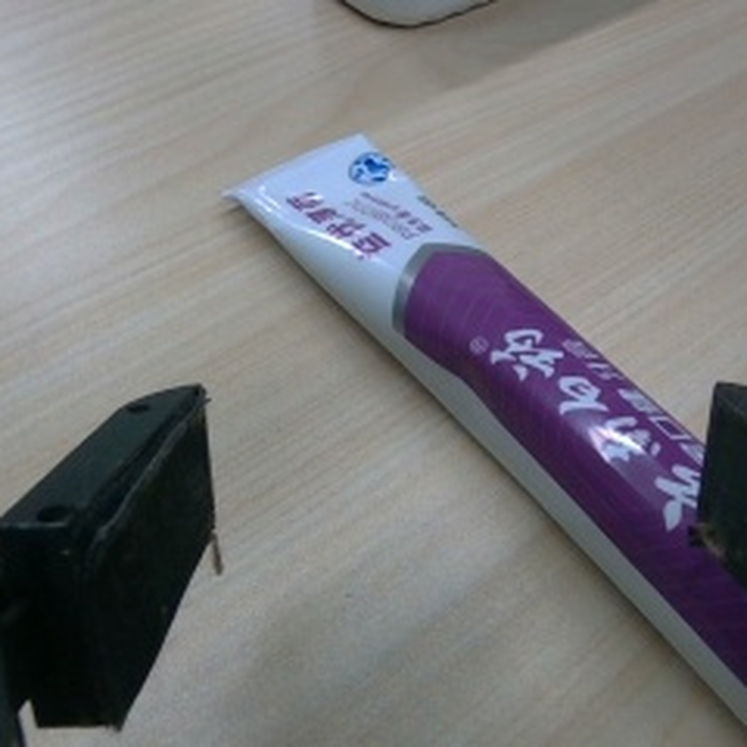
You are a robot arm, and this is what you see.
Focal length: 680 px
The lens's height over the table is 5 in.
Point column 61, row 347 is 0 in above the table.
